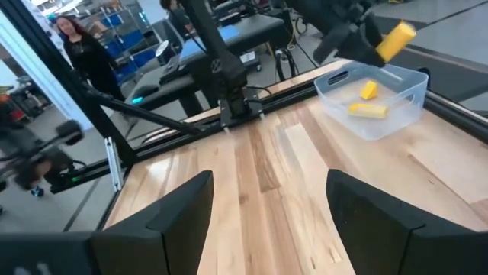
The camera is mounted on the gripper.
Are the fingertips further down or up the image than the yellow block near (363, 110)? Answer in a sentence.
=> In the image, the fingertips appear further down.
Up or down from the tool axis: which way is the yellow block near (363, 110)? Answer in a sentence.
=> To aim directly at the yellow block near (363, 110), the end effector must shift, in its own frame, down.
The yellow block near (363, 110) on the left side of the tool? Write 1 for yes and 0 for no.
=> 0
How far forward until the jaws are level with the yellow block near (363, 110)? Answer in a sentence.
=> The axial distance from the jaws to the yellow block near (363, 110) is 367 mm.
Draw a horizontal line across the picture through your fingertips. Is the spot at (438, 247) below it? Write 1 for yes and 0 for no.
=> 1.
